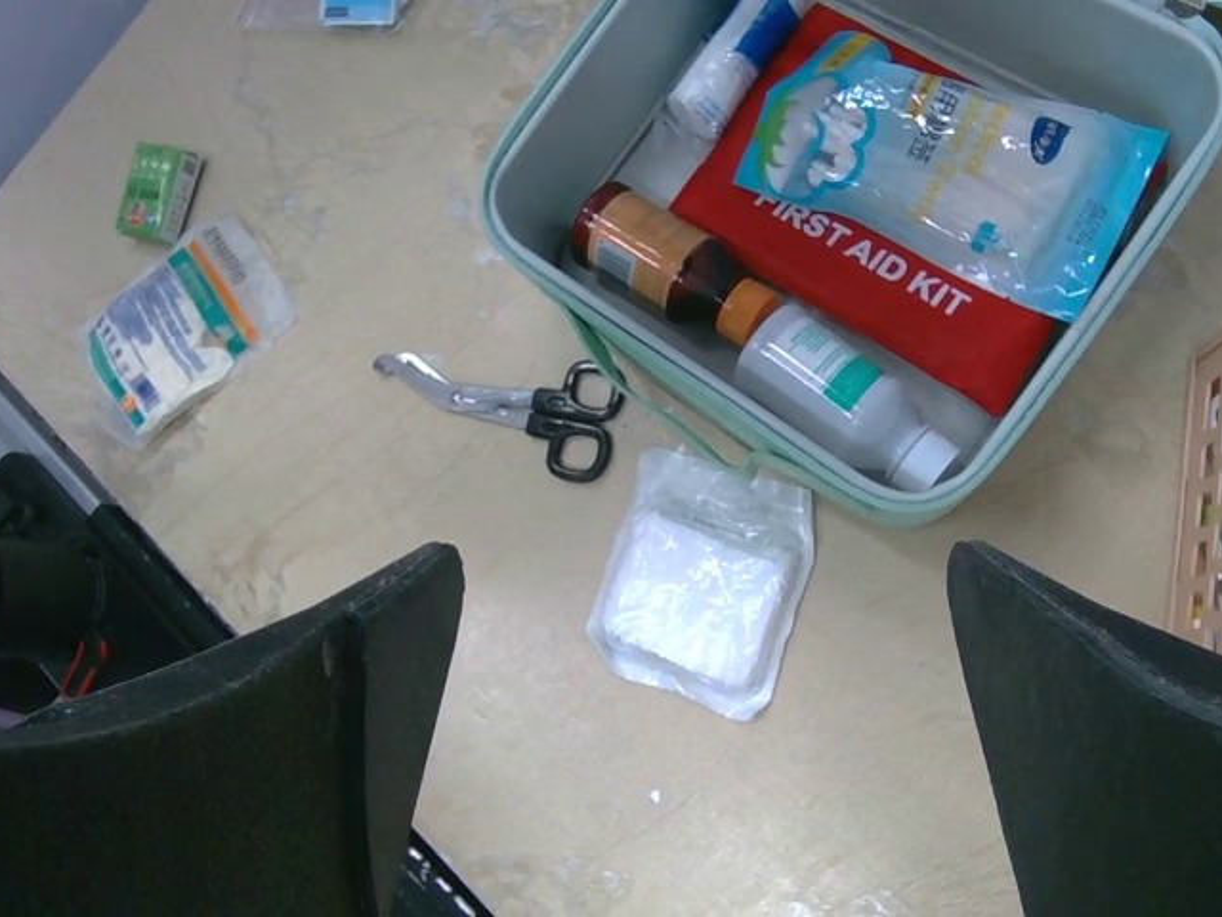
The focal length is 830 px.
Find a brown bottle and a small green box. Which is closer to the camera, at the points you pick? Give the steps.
Brown bottle: at (648, 253), depth: about 37.7 cm
Small green box: at (165, 167), depth: about 48.8 cm
Comparison: 37.7 < 48.8
Closer to the camera: brown bottle
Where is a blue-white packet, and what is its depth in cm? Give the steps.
Pixel: (991, 176)
Edge pixels: (914, 251), (979, 88)
Span in pixels = sqrt((979 - 914)^2 + (251 - 88)^2) = 175 px
True span: about 7.5 cm
Depth = focal length * true span / span in pixels = 830 * 7.5 / 175 = 35.6 cm
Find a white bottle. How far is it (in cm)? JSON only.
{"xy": [806, 373], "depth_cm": 35.3}
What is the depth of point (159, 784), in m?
0.07
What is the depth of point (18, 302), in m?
0.52
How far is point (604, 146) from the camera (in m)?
0.41
